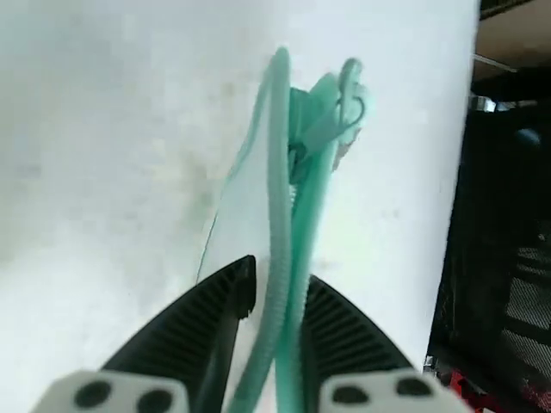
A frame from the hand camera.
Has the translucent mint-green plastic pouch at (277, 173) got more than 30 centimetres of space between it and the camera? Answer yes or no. No
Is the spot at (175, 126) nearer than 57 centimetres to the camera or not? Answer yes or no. Yes
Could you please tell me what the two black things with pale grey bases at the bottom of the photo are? The gripper's fingers
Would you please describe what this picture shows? A gripper with two black fingers is at a mint-green, pouch-like item with a zipper-style edge, above a white surface, with dark items off to the right.
